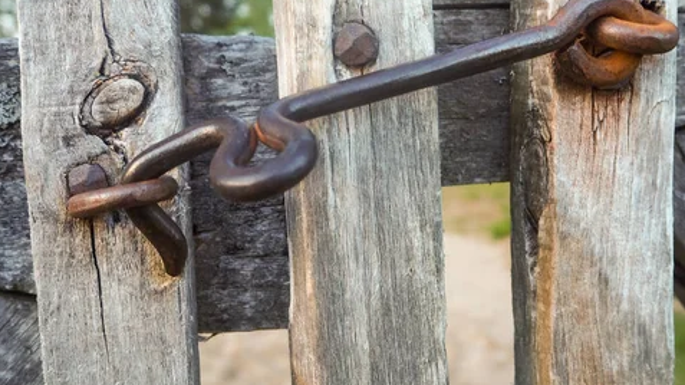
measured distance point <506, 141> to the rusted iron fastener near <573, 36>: 7 cm
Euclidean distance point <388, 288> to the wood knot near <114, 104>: 13 cm
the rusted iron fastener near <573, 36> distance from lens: 36 cm
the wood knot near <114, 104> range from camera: 37 cm
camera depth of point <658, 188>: 40 cm
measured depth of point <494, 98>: 42 cm
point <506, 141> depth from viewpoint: 42 cm
